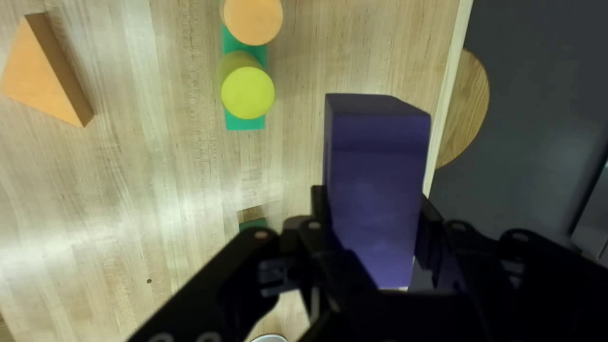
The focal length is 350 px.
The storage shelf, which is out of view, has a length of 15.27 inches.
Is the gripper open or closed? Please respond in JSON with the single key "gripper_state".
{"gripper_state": "closed"}

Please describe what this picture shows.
A black robotic gripper is positioned at a purple block above a light wooden surface on which several coloured shapes, including a yellow cylinder and an orange triangular piece, are placed.

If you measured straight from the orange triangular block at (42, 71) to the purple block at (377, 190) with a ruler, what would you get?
Just about 32.8 centimeters.

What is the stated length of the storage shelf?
15.27 inches

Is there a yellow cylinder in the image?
Yes, a yellow cylinder is present.

